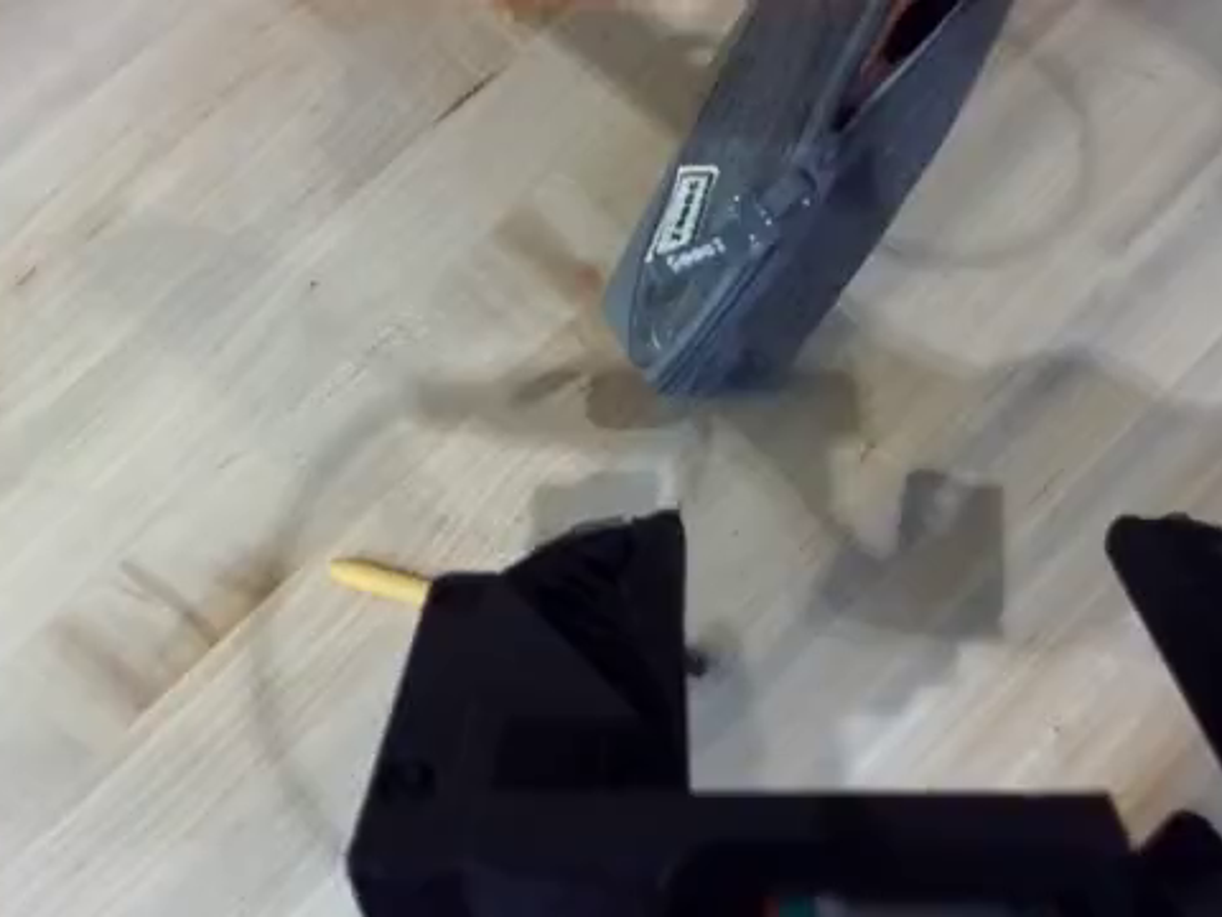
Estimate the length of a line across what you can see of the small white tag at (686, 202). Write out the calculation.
Physical size ≈ 3.3 cm
Opposite edges: (670, 250), (699, 165)
Apparent size = √((699 − 670)² + (250 − 165)²) = 90 px
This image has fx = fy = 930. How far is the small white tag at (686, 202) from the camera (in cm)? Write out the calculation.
Depth = focal length × physical size ÷ apparent size = 930 × 3.3 ÷ 90 = 34.1 cm
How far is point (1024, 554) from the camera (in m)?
0.382
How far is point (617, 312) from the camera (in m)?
0.345
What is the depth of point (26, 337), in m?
0.342
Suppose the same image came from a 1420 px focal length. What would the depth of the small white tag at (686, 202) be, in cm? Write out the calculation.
Depth = focal length × physical size ÷ apparent size = 1420 × 3.3 ÷ 90 = 52.1 cm
